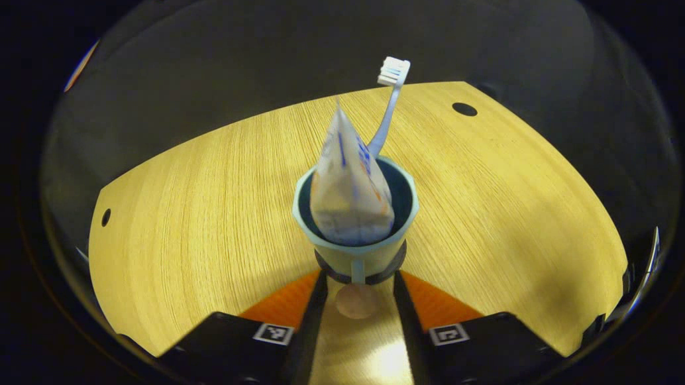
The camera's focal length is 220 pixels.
Question: Distance of the surface at 287,126 relative to the surface at 244,251 in m? Digits only.
Answer: 0.241

Question: the surface at 287,126 vs the surface at 244,251, which is further away
Answer: surface at 287,126

Question: need distance the surface at 259,246 to the surface at 259,146
[m] Digits only.
Answer: 0.189

Question: The surface at 511,177 — depth in m? Digits only.
Answer: 0.242

Question: distance from the surface at 499,54 to the surface at 203,257 in m? Digits only.
Answer: 0.813

Question: does the camera sit more than 0.32 m from the surface at 259,246
Answer: No

Question: I need to know which is nearer the camera, the surface at 259,146 or the surface at 203,257.
Answer: surface at 203,257

